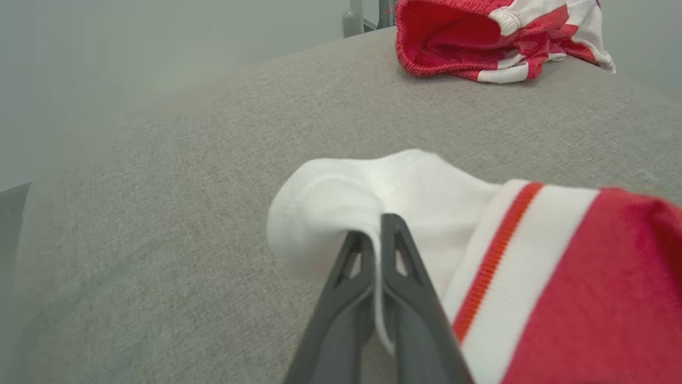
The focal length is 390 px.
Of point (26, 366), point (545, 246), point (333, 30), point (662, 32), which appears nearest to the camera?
point (545, 246)

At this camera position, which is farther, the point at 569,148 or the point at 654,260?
the point at 569,148

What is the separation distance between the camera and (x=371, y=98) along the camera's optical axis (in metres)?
0.314

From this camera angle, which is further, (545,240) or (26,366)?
(26,366)

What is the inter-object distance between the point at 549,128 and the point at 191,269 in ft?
0.794

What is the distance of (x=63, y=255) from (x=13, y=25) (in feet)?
2.049

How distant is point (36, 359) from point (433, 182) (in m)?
0.217

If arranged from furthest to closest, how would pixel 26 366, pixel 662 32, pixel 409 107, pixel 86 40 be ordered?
pixel 86 40 > pixel 662 32 > pixel 409 107 > pixel 26 366

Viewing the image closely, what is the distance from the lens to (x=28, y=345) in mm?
205

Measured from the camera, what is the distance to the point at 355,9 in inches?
34.48

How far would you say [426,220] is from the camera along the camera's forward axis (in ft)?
0.342

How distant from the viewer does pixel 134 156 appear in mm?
300

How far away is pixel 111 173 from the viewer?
0.290m

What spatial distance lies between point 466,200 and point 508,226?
0.017 meters

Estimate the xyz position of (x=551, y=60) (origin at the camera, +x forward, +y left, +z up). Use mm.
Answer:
(349, -195, 122)

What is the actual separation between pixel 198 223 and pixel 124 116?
18.4 centimetres

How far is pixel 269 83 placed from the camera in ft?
1.204

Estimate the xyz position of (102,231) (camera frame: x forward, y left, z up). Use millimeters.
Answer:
(248, 147, -25)

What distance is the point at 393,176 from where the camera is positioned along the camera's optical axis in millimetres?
118

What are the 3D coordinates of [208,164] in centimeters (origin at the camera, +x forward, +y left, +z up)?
(27.6, 9.1, 1.9)

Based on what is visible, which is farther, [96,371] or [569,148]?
[569,148]

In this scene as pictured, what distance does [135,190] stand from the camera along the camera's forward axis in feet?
0.888

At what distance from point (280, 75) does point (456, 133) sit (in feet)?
0.624
